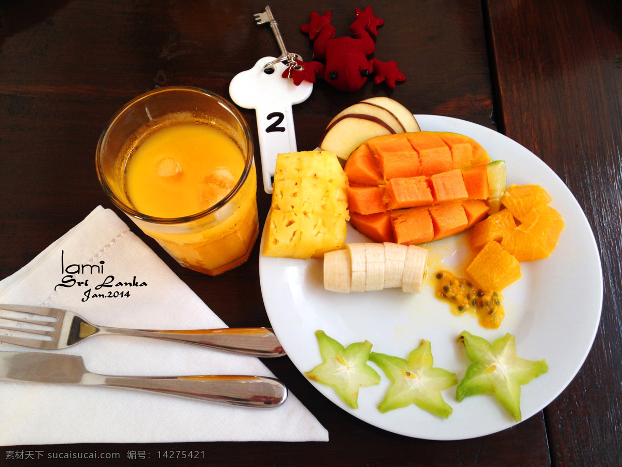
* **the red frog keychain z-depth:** 13.9 inches
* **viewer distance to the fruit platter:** 11.4 inches
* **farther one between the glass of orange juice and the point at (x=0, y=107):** The point at (x=0, y=107)
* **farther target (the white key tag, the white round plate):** The white key tag
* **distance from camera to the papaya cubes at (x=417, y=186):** 12.0 inches
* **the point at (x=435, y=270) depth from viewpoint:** 12.4 inches
